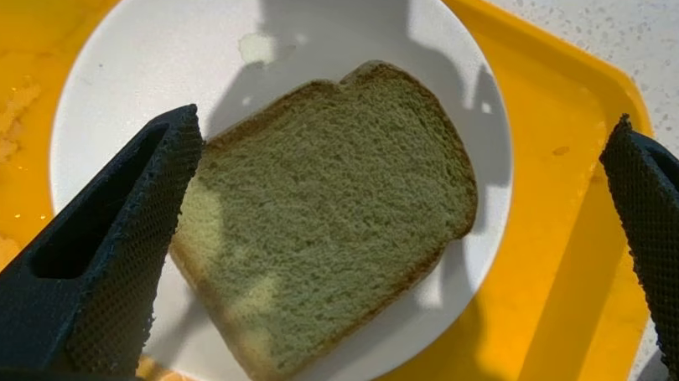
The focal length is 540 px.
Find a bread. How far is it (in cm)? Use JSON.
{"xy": [329, 204], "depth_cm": 23.1}
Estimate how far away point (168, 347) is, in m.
0.23
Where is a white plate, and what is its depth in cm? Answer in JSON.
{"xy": [258, 18], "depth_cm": 23.9}
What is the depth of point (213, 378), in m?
0.23
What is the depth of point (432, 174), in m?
0.24
